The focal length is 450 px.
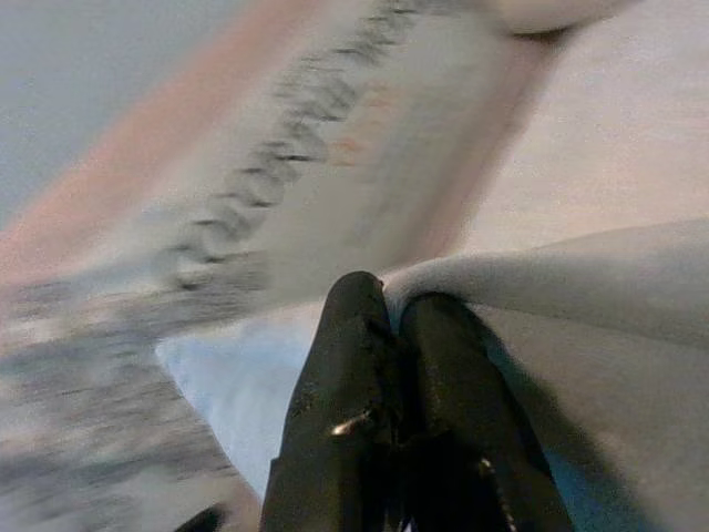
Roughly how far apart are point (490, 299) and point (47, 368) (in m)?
0.57

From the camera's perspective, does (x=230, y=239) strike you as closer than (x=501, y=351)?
No

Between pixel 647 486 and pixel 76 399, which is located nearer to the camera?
pixel 647 486

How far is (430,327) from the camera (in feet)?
0.24

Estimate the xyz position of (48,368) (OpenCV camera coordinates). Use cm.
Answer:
(-34.3, 12.0, 50.1)

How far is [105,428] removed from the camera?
50.7cm

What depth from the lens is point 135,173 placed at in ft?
1.89

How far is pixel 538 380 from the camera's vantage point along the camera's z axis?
7.7 cm

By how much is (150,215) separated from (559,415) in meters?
0.57

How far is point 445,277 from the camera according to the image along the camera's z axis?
8.6 cm

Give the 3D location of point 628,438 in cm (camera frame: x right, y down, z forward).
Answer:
(4.6, 2.9, 7.4)

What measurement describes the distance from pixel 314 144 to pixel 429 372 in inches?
24.57

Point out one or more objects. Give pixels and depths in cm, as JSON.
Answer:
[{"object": "grey fabric", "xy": [598, 288], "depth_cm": 8.5}]

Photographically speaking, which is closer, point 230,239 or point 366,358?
point 366,358

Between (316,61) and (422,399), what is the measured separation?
72.7 cm

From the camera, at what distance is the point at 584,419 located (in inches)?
2.92

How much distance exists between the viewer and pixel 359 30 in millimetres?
754

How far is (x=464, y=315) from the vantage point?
78mm
